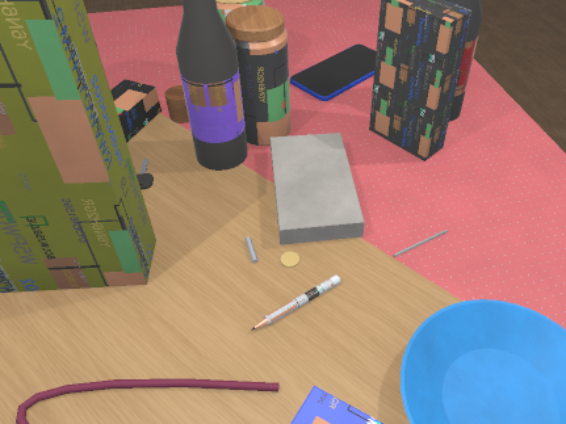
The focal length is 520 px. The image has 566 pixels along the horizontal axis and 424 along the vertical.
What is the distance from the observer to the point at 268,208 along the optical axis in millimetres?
569

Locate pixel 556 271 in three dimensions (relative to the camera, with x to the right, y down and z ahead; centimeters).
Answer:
(27.2, 5.9, 49.1)

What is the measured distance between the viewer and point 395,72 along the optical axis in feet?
1.89

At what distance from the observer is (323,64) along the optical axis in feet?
2.51

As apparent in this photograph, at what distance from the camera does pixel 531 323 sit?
42.9 centimetres

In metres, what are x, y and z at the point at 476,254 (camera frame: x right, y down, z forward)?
(0.198, 0.043, 0.512)

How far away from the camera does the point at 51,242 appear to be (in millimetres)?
461

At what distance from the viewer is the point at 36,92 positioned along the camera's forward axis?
35.8cm

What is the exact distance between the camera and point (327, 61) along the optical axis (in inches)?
30.41

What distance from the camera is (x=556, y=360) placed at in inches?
16.22

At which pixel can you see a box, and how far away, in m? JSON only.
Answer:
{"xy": [416, 68], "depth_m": 0.550}
